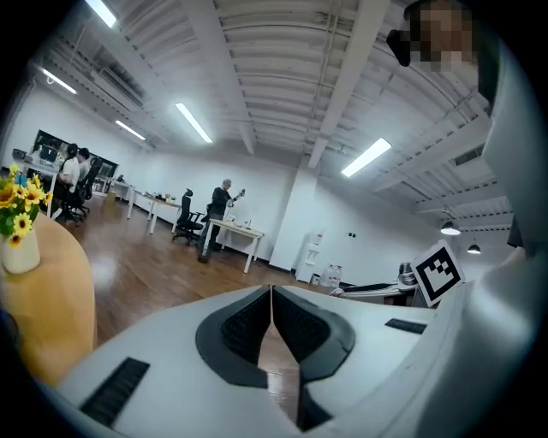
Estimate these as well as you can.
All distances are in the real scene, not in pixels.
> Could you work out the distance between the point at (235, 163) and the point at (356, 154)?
290 centimetres.
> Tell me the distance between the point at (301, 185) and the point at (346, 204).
122 centimetres.
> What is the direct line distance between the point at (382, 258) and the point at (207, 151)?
573 centimetres.
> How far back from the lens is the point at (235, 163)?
325 centimetres.
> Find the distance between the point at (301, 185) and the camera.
290 centimetres.
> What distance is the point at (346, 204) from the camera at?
296 centimetres.
